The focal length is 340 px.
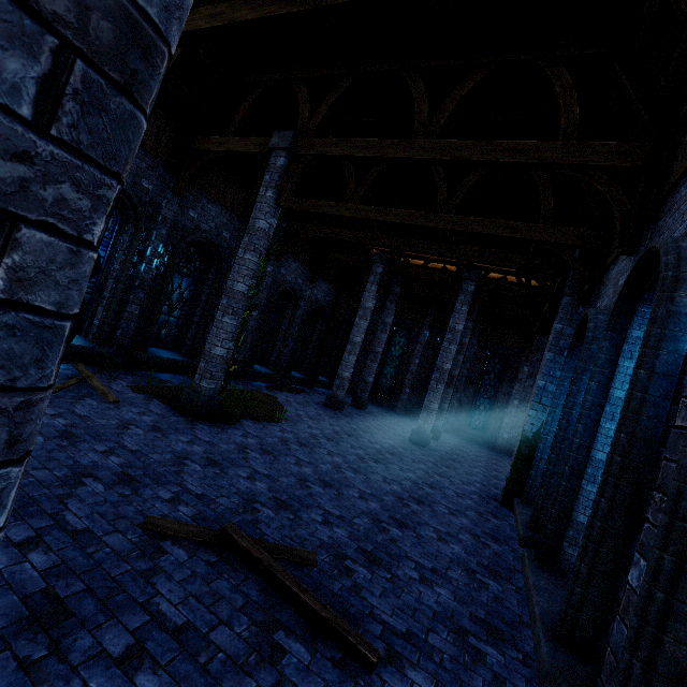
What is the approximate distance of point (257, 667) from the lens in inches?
101

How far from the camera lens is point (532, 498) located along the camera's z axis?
719cm

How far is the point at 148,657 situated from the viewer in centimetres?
239

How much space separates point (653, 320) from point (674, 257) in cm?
69

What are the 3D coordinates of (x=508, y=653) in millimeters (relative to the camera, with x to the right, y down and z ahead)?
(1724, 3240, 3594)

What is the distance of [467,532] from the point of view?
21.0 feet

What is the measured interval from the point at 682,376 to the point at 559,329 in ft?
22.1

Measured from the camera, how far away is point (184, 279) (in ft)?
37.7

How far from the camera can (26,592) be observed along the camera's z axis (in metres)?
2.57

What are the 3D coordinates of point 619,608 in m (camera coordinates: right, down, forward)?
(2.08, 1.99, 2.58)

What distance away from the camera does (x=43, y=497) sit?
3.63 metres

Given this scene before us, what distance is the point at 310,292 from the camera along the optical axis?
17.6 m

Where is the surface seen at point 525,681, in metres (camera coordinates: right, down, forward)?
(1.74, 3.24, 3.29)

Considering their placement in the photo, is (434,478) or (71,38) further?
(434,478)

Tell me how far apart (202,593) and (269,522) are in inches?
60.3

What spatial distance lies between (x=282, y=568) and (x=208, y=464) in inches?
108

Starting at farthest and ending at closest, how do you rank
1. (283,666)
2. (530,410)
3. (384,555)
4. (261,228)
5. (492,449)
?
(492,449) > (530,410) > (261,228) > (384,555) > (283,666)

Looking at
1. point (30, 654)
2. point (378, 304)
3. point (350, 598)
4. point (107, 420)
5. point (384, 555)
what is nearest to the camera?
point (30, 654)

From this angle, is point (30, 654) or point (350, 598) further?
point (350, 598)

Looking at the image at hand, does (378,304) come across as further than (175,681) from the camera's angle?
Yes

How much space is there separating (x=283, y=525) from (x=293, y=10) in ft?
22.8

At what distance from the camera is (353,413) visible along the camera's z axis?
51.9ft

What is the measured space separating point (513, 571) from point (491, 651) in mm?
2294
